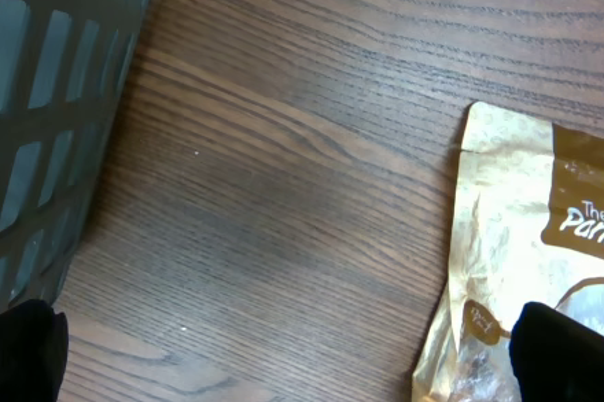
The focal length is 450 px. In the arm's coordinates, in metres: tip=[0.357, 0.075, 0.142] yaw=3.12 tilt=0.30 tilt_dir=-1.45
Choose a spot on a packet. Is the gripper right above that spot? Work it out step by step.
Packet: pixel (584, 207)
Going straight down, the gripper lands at: (284, 186)
Offset right in the picture ≈ 0.153 m
Offset up in the picture ≈ -0.006 m
Picture right, in the arm's axes = (cos(yaw), sin(yaw)) = (cos(3.12), sin(3.12)) = (-1.000, 0.022)
Picture up, in the arm's axes = (-sin(yaw), cos(yaw)) = (-0.022, -1.000)
Move = offset right × picture right + offset up × picture up = 0.153 × (-1.000, 0.022) + (-0.006) × (-0.022, -1.000) = (-0.153, 0.009) m
Target = tip + move = (0.357, 0.075) + (-0.153, 0.009) = (0.204, 0.084) m
Length of the move = √((-0.153)² + 0.009²) = 0.153 m
Lined up (within 0.02 m)? 0.153 ≥ 0.02, so no
